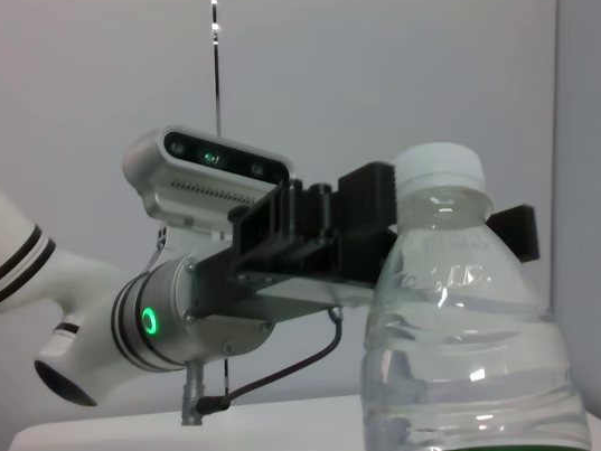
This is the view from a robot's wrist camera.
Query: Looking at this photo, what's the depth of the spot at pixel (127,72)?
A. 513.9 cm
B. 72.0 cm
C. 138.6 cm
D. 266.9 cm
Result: B.
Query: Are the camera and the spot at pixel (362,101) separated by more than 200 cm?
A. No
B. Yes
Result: A.
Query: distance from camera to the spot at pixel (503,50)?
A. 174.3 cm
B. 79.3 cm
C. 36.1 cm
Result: B.
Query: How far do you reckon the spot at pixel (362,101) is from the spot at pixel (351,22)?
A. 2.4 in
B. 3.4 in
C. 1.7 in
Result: B.
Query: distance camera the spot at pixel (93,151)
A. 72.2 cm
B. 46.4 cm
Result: A.
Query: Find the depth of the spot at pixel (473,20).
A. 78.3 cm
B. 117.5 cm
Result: A.
